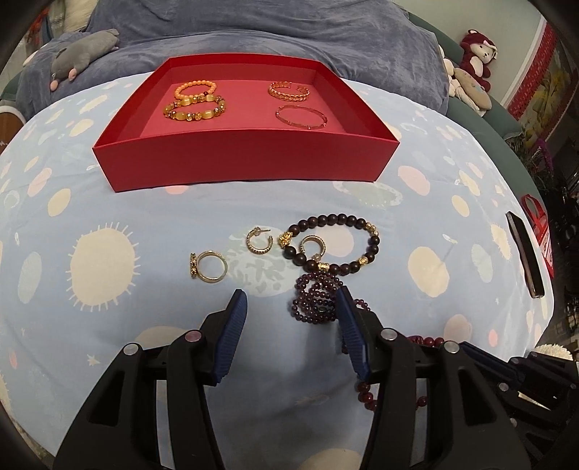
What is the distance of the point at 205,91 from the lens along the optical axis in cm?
24.8

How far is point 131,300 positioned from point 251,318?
0.08 meters

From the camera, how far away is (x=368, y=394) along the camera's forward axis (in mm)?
102

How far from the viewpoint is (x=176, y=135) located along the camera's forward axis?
117 mm

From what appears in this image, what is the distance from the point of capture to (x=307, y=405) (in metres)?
0.10

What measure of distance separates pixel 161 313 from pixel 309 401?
9.8 centimetres

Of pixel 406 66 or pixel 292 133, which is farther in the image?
pixel 406 66

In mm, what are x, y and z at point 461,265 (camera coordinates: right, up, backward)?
(168, -31, -169)

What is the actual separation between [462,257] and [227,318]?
22.0cm

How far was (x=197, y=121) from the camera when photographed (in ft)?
0.67

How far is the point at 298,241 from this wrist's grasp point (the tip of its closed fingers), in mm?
37

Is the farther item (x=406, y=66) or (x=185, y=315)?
(x=406, y=66)

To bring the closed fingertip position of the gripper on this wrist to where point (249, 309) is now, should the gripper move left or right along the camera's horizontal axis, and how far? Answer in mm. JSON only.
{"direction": "left", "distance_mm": 23}

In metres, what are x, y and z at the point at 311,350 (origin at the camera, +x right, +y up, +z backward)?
(0.012, -0.066, -0.115)

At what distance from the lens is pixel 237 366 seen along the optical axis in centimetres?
10.3

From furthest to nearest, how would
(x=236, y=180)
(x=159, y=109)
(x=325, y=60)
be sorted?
(x=325, y=60), (x=159, y=109), (x=236, y=180)

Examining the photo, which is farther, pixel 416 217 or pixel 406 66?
pixel 406 66

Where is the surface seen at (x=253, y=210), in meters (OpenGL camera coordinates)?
(-0.026, 0.017, -0.157)

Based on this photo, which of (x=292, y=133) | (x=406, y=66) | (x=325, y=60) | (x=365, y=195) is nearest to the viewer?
(x=292, y=133)

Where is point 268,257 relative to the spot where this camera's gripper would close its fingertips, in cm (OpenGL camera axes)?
(-1.4, 2.0, -1.1)

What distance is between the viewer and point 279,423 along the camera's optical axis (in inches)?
3.48

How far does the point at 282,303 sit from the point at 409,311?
9.2cm

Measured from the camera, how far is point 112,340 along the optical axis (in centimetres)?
9.0

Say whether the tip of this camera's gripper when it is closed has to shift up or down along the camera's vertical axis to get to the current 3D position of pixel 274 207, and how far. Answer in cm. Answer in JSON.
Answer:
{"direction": "up", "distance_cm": 5.5}

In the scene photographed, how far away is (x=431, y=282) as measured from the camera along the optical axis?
6.04 inches

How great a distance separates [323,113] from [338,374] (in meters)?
0.28

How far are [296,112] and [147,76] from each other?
1.051 ft
